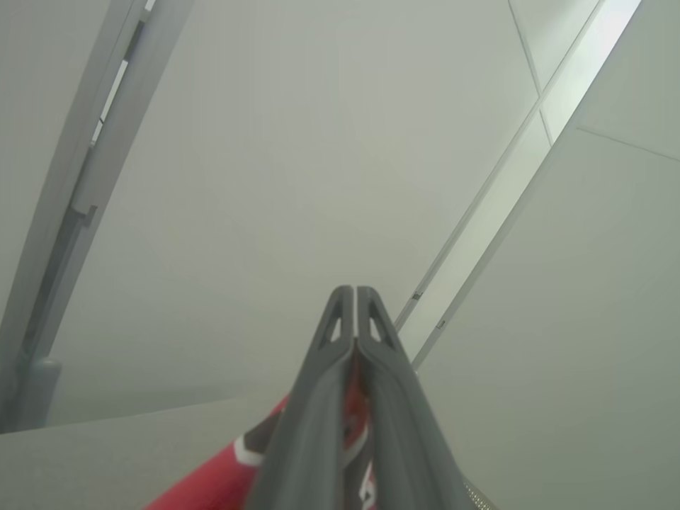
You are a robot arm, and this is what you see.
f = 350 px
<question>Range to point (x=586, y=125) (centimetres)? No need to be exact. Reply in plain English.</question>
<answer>83 cm, roughly.</answer>
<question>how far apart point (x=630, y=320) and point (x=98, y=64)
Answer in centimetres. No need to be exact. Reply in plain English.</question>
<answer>My estimate is 102 cm.</answer>
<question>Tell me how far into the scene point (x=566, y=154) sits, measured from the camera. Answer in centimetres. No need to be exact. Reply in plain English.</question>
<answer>That's 84 cm.</answer>
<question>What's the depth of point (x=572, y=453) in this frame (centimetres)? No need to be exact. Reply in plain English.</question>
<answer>I'd say 73 cm.</answer>
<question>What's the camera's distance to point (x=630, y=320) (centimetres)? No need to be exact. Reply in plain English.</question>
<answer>Approximately 71 cm.</answer>
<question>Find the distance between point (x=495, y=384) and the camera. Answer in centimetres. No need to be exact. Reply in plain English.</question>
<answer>That's 85 cm.</answer>
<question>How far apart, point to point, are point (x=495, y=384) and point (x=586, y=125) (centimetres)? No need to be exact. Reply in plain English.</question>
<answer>69 cm</answer>
